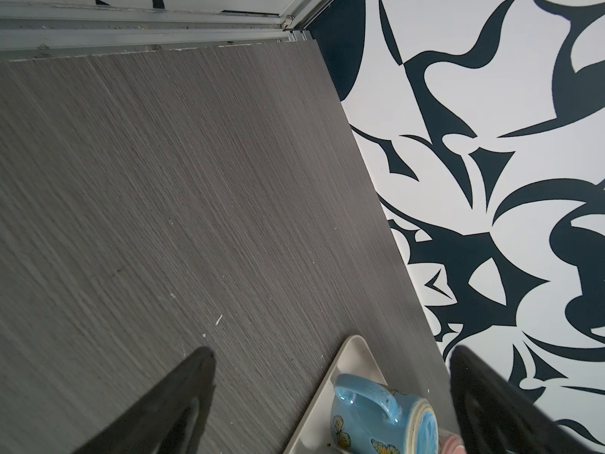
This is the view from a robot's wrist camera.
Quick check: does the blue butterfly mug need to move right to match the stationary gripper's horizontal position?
no
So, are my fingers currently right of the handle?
no
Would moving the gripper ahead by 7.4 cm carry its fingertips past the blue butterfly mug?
no
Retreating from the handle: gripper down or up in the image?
up
